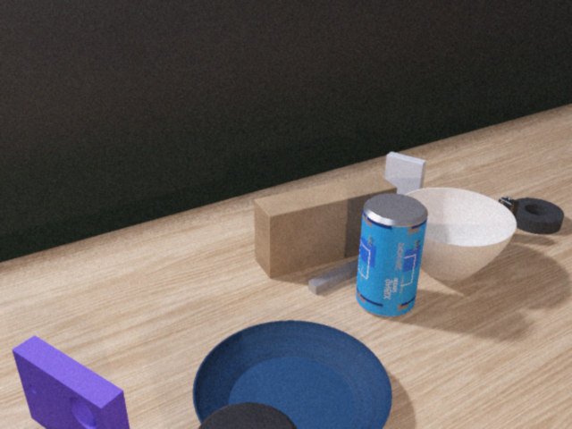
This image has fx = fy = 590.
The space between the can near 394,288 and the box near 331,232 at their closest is 5.9cm.
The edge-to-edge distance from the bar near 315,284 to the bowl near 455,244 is 5.0cm.
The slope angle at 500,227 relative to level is 68°.
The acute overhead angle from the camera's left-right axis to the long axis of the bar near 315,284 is 37°.
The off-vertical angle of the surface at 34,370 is 1°.
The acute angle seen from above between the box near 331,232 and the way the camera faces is 64°.
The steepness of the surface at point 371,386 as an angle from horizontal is 34°.
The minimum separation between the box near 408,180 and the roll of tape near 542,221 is 12.2cm.
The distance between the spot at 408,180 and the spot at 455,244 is 13.1cm.
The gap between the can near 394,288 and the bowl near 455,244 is 1.0cm.
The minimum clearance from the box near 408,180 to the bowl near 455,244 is 7.4cm.
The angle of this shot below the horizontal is 30°.
